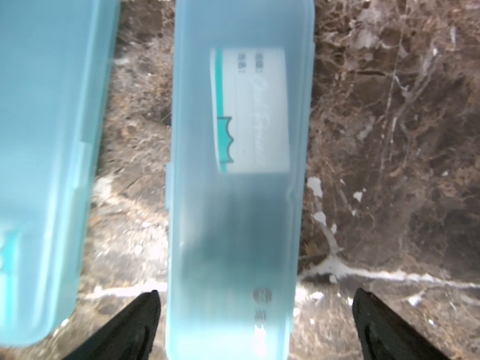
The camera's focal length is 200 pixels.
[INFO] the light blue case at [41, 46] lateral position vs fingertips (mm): left by 112
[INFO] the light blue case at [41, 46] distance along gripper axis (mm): 60
